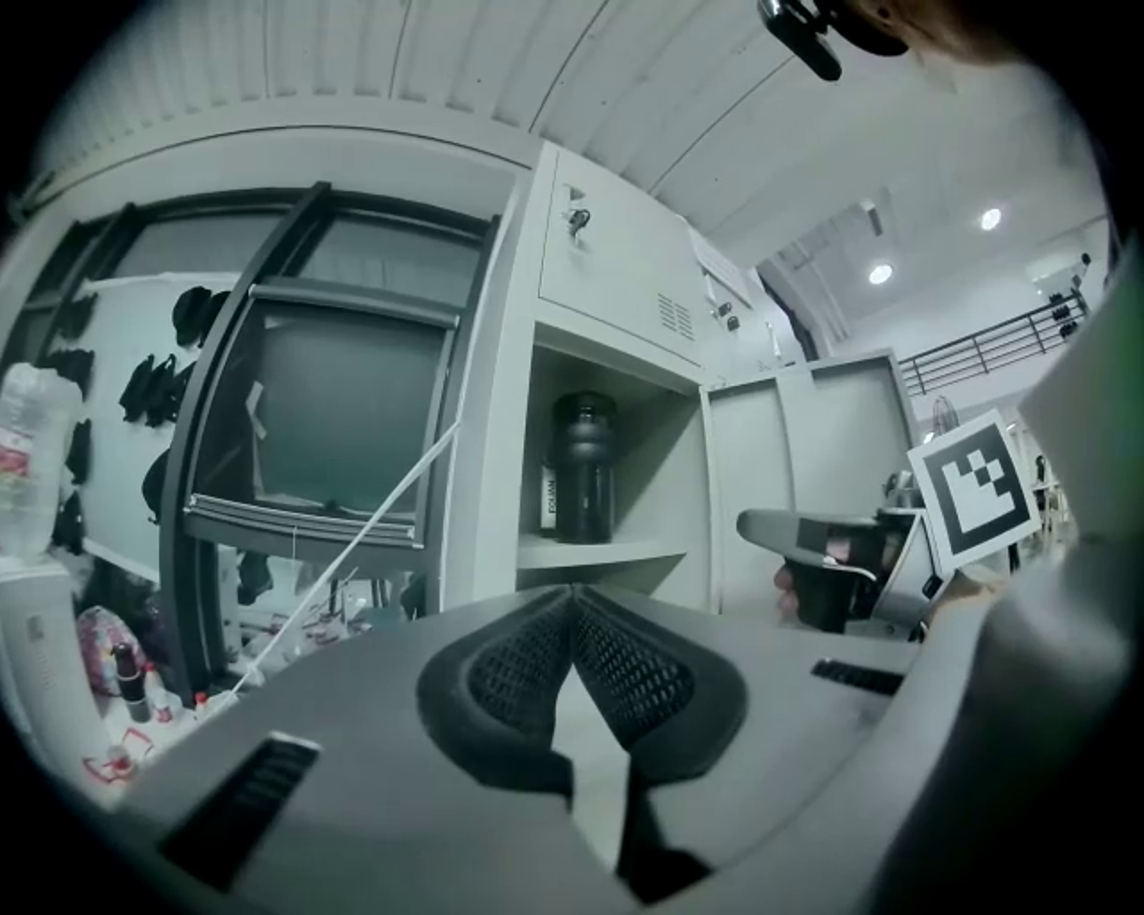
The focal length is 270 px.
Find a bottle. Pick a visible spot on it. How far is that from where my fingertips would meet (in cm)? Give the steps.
Where the fingertips would meet: at (590, 579), depth ≈ 11.0 cm
Bottle: at (581, 469), depth ≈ 31.9 cm
Forward = object depth - fingertip depth = 31.9 - 11.0 = 20.9 cm
Right of the fingertips ≈ 0.4 cm
Down from the fingertips ≈ -3.7 cm
Distance = √(forward² + right² + down²) = √(20.9² + 0.4² + (-3.7)²) = 21.2 cm
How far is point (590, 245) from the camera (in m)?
0.313
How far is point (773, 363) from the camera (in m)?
0.555
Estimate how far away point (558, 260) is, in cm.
27.8
